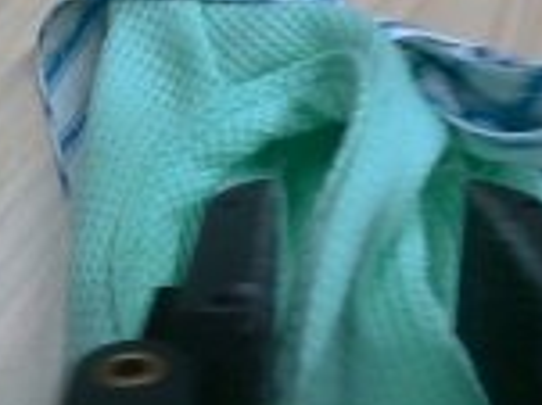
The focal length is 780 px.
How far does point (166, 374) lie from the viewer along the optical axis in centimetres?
6.9

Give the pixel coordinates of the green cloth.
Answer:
[349, 127]

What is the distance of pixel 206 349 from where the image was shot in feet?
0.247

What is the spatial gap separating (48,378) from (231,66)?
0.075 meters

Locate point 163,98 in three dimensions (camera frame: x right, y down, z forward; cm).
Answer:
(-2.3, -2.2, 16.7)

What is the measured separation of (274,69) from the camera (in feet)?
0.551

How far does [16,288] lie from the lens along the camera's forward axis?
0.163 m

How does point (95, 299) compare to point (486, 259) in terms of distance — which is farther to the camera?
point (95, 299)

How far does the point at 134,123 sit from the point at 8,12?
6.5cm

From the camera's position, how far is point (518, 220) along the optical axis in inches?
3.64

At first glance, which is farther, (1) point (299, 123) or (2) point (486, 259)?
(1) point (299, 123)

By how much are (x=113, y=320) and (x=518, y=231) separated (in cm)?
8.0

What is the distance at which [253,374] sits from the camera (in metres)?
0.076

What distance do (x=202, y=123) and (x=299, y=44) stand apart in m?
0.027

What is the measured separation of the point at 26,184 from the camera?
0.177m

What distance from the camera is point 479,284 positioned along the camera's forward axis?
9.5cm

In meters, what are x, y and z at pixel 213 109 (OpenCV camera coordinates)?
(-0.012, -0.020, 0.165)
